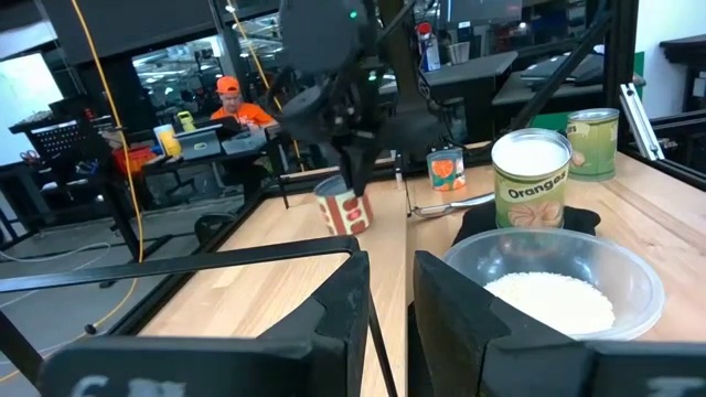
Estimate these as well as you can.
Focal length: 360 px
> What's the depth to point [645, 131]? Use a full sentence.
Point [645, 131] appears at a camera distance of 60.8 centimeters.
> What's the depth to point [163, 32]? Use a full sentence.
Point [163, 32] appears at a camera distance of 373.6 centimeters.
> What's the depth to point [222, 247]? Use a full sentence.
Point [222, 247] appears at a camera distance of 61.4 centimeters.
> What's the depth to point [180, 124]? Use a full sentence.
Point [180, 124] appears at a camera distance of 247.0 centimeters.
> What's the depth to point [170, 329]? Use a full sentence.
Point [170, 329] appears at a camera distance of 42.5 centimeters.
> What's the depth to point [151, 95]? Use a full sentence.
Point [151, 95] appears at a camera distance of 390.3 centimeters.
